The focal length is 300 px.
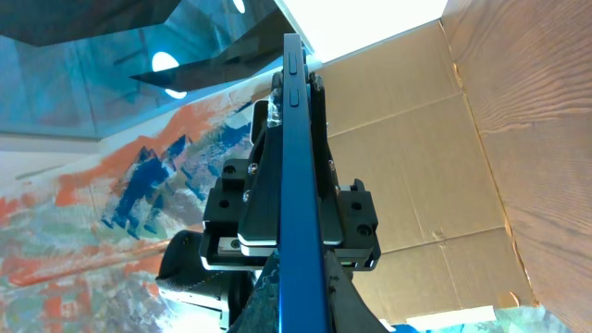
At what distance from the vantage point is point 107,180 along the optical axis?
1.139 meters

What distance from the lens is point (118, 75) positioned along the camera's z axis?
0.843 m

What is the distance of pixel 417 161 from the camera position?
33.71 inches

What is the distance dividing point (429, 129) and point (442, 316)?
0.539 metres

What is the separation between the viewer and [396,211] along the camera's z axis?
87.6cm

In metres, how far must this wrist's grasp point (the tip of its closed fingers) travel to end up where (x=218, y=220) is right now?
0.092

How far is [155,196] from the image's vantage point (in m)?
1.083

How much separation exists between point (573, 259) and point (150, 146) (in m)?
1.192

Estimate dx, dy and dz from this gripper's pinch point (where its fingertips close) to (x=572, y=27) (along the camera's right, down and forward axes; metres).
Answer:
(0.347, -0.206, 0.276)

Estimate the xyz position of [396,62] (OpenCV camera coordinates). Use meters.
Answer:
(0.301, -0.300, 0.873)

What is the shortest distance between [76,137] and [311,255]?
1.378 meters

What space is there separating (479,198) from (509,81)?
0.365 metres

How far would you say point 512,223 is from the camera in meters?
0.761

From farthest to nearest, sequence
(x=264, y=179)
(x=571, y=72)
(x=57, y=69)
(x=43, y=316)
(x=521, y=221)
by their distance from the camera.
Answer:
(x=43, y=316) → (x=57, y=69) → (x=521, y=221) → (x=571, y=72) → (x=264, y=179)

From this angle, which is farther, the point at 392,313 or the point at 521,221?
the point at 392,313

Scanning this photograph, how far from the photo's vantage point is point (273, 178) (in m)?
0.127

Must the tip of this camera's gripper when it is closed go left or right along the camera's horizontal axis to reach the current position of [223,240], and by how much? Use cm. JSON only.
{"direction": "left", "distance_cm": 4.0}

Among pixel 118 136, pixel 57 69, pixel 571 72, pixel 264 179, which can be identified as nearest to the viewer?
pixel 264 179

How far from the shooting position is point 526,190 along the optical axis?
0.628 metres

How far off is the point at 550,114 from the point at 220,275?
1.782ft

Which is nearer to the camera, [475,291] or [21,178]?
[475,291]

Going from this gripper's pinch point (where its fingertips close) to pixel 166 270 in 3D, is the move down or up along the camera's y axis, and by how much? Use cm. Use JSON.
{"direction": "down", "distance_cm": 4.5}

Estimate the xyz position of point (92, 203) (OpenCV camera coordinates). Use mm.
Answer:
(-781, 147, 1155)

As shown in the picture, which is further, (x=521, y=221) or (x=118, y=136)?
(x=118, y=136)

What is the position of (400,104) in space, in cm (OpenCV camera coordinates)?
(31.3, -17.5, 87.0)

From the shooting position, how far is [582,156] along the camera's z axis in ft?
1.392

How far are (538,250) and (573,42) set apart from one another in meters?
0.482
